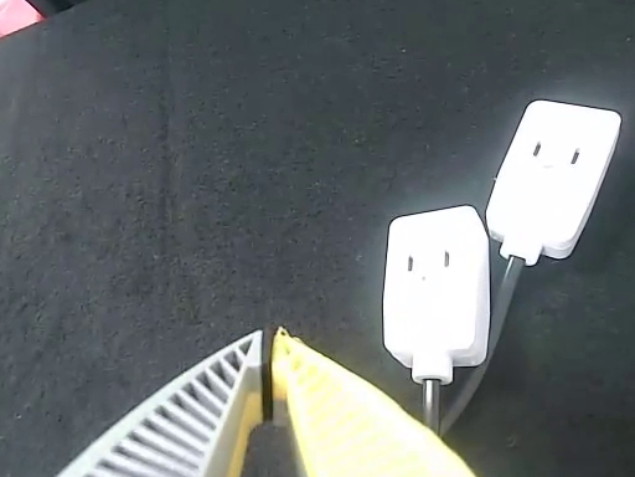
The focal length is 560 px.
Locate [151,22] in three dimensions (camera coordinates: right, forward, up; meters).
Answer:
(-0.099, 0.338, 0.129)

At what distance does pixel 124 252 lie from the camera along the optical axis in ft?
0.817

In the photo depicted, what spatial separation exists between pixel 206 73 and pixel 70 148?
83 mm

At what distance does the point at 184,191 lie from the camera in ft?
0.849

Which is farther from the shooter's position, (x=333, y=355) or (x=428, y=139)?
(x=428, y=139)

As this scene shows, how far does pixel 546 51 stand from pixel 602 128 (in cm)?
7.0

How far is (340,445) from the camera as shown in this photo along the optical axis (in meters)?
0.096

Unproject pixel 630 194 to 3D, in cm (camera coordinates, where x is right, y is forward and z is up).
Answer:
(10.7, 19.9, 1.5)

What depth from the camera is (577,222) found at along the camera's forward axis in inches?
7.08

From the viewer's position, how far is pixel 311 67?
0.913 feet

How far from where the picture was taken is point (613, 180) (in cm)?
20.4

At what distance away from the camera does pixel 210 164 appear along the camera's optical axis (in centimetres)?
26.3

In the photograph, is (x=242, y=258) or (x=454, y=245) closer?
(x=454, y=245)

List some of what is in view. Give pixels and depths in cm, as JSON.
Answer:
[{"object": "white sockets", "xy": [435, 286], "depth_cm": 17.7}, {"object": "matte black table", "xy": [135, 201], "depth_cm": 26.4}]

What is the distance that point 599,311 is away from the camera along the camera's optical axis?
181 mm

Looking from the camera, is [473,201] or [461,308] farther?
[473,201]

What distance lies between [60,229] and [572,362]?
0.741 feet

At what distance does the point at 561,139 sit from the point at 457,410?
0.095 meters
